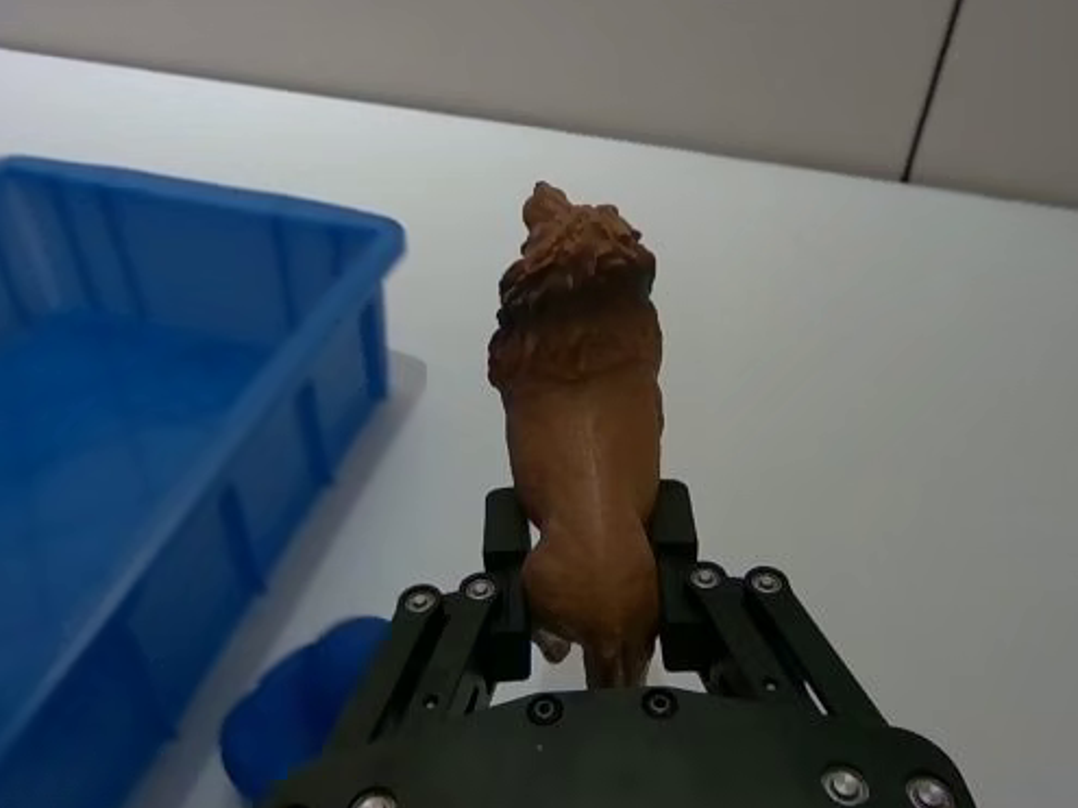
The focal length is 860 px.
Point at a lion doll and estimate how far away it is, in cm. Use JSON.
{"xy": [578, 390], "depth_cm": 16.1}
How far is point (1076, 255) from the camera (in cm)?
46.3
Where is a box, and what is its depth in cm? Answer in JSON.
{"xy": [199, 212], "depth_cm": 32.7}
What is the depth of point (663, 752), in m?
0.104
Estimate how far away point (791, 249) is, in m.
0.457
